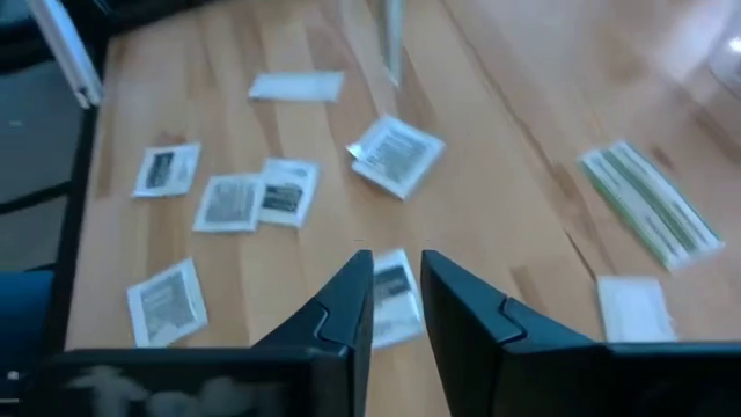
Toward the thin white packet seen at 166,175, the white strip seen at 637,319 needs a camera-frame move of 331 mm to the left, 91 mm up and 116 mm forward.
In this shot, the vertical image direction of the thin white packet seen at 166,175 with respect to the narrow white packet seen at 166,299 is up.
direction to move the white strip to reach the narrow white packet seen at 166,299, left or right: left
